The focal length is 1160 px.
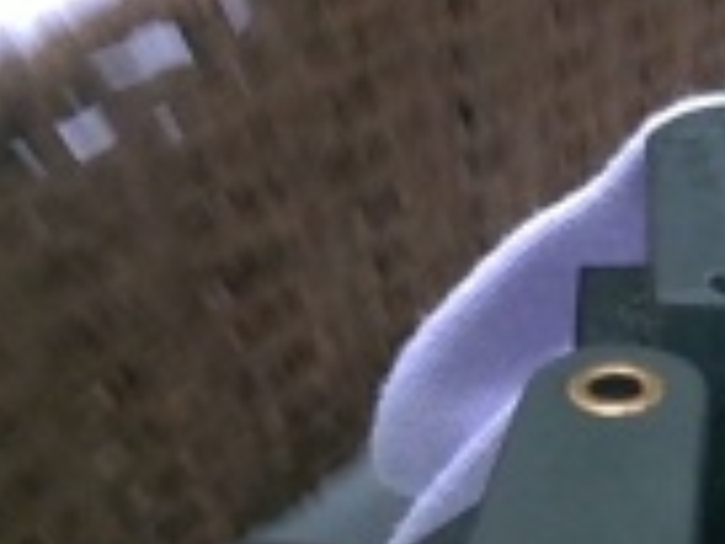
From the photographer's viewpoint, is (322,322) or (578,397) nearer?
(578,397)

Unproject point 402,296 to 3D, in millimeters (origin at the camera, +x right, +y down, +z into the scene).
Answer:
(8, 4, 219)

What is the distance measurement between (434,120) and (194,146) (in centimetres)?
5.0

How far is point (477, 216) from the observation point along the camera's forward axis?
0.733 feet

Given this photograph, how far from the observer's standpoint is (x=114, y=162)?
15.9 centimetres

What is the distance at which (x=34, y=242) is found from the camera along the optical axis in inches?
6.18

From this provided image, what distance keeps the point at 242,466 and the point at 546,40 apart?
92 mm

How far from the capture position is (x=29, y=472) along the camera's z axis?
177mm

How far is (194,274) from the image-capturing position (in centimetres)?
17.9

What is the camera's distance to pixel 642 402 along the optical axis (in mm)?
70

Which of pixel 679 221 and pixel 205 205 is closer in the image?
pixel 679 221

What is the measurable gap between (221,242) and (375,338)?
0.049m

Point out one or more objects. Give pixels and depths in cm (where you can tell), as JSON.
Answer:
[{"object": "wicker wall", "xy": [306, 162], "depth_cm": 18.4}, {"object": "cloth", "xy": [535, 301]}]

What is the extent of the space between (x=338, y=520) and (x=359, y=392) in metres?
0.025

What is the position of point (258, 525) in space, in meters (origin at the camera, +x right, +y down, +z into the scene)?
(-0.017, 0.045, 0.224)

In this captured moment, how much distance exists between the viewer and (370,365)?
0.732ft

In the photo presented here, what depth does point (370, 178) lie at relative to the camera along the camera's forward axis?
0.196 m
